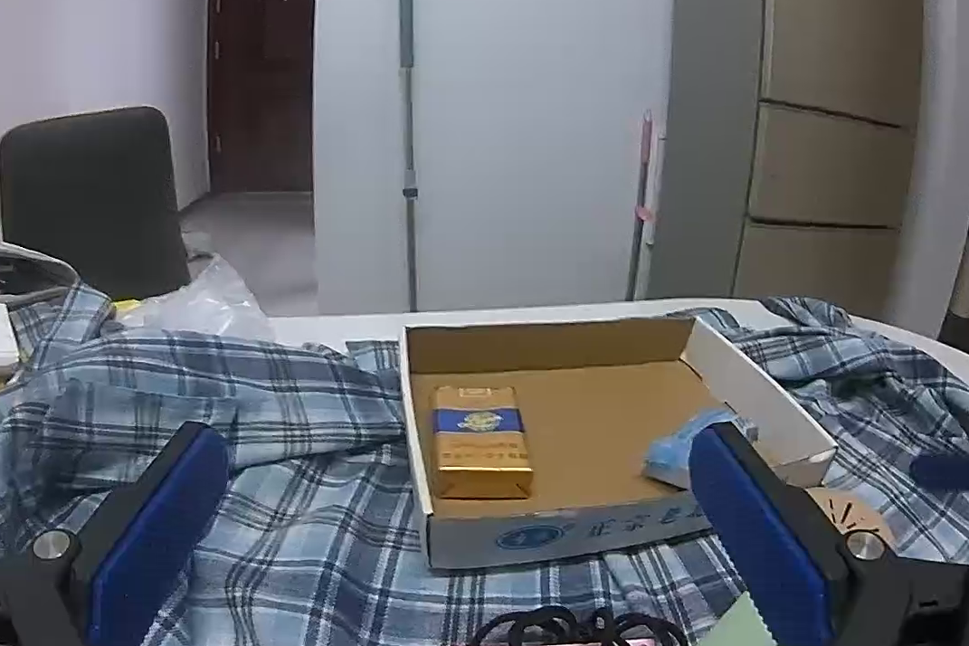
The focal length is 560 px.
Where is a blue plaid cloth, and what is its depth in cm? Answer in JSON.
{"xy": [297, 557], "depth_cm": 22.6}
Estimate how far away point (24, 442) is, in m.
0.197
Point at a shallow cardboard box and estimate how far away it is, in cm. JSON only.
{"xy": [550, 536], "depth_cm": 23.3}
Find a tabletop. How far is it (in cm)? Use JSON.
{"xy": [335, 327], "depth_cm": 48.5}
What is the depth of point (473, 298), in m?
1.561
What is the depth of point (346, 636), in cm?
18.9
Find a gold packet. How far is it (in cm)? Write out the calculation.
Position in the image: (480, 441)
Endpoints: (433, 442), (526, 442)
Size in the image = 526 - 433 = 93 px
True size: about 5.2 cm
Distance = focal length * true size / size in the image = 560 * 5.2 / 93 = 31.3 cm
